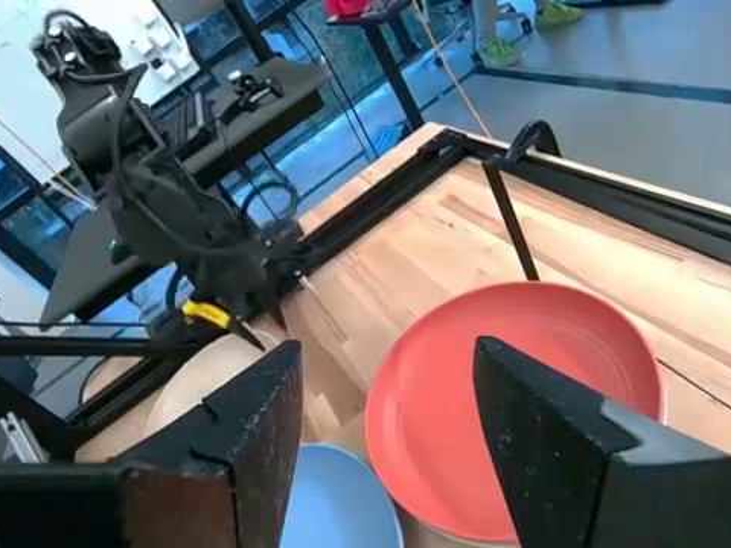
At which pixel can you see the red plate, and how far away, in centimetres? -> column 443, row 391, 38 centimetres
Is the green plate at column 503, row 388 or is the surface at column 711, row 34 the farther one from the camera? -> Not in view
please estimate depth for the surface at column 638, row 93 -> About 234 centimetres
